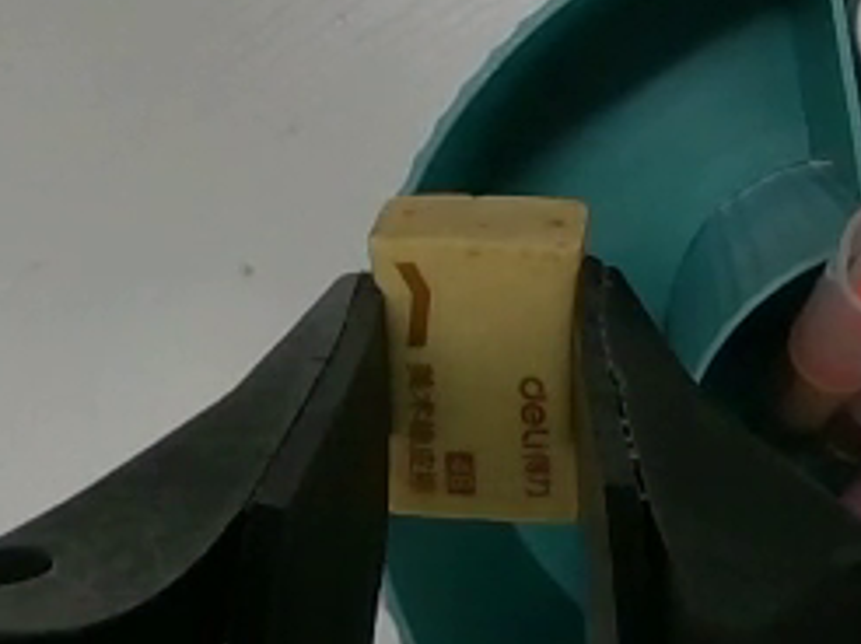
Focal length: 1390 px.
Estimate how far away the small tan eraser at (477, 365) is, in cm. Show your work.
Actual span ≈ 3.3 cm
Edges: (477, 197), (477, 519)
Apparent span = 519 - 197 = 322 px
Depth = focal length * actual span / apparent span = 1390 * 3.3 / 322 = 14.2 cm
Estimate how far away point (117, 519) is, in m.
0.082
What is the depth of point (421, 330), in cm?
13.8
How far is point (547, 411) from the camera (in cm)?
14.0
